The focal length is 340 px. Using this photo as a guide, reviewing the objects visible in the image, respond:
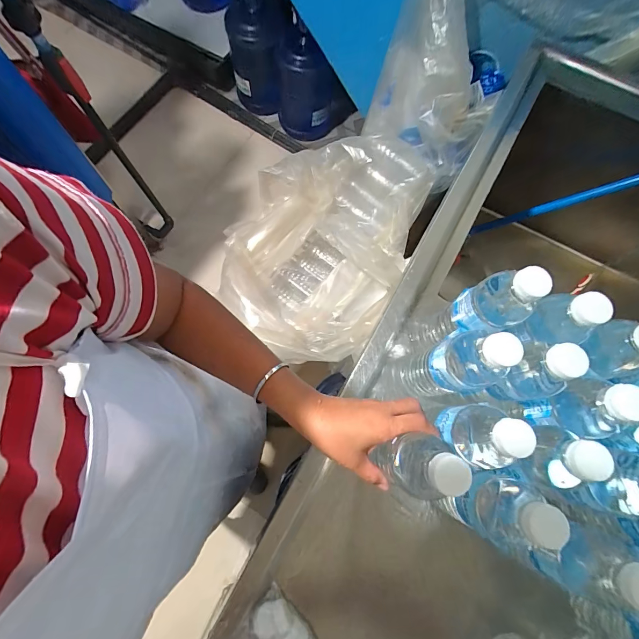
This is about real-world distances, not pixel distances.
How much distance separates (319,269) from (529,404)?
32.43 inches

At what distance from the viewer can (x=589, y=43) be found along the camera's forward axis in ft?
2.763

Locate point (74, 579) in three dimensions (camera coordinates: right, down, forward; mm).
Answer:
(-128, 135, 169)

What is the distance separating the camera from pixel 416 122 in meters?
0.957

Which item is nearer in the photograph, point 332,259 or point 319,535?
point 319,535

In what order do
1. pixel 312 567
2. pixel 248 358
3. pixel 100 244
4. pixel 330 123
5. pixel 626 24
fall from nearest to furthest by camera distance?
pixel 100 244, pixel 248 358, pixel 312 567, pixel 626 24, pixel 330 123

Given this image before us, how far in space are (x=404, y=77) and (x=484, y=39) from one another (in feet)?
0.702

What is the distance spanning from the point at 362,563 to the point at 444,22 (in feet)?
3.543

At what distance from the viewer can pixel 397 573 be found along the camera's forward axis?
1.440ft

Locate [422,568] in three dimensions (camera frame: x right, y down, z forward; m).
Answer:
(0.135, 0.328, 0.441)

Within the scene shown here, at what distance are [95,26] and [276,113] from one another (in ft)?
4.089

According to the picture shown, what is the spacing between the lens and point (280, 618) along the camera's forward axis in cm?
37.6

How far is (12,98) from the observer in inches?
27.21

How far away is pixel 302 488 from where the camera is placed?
43.7 centimetres

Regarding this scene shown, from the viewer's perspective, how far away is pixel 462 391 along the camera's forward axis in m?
0.383

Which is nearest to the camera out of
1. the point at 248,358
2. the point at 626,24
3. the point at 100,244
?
the point at 100,244

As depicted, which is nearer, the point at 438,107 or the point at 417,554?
the point at 417,554

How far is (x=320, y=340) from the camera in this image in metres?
0.829

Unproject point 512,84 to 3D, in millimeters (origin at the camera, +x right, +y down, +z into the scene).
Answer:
(370, -452, 677)

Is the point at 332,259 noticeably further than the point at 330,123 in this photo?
No

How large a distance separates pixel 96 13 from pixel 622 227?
8.641ft

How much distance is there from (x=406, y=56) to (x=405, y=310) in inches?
31.41

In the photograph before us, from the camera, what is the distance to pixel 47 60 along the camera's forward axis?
77.4 centimetres
